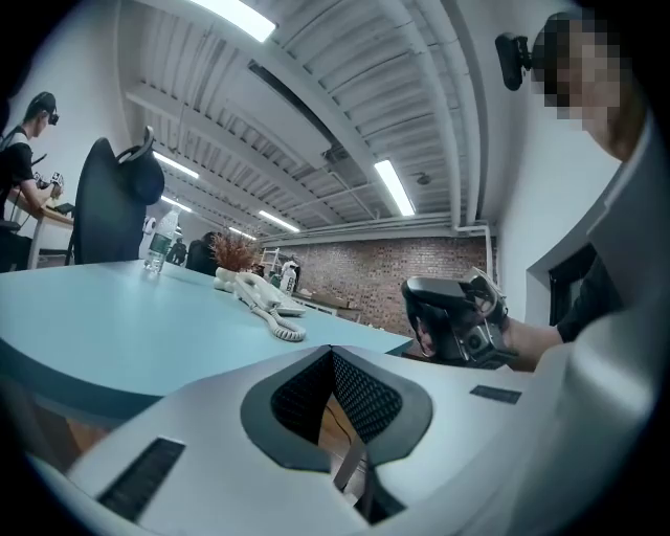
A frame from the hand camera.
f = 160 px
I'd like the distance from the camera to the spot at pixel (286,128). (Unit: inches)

Roughly 62.9 in.

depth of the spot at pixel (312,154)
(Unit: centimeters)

Roughly 200.9 cm.

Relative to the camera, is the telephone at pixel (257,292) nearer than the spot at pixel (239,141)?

Yes.

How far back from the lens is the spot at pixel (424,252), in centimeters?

Roughly 340.8 cm.

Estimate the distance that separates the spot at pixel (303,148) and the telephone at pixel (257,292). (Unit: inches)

Roughly 91.4 in.

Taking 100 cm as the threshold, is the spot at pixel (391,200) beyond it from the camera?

Yes.

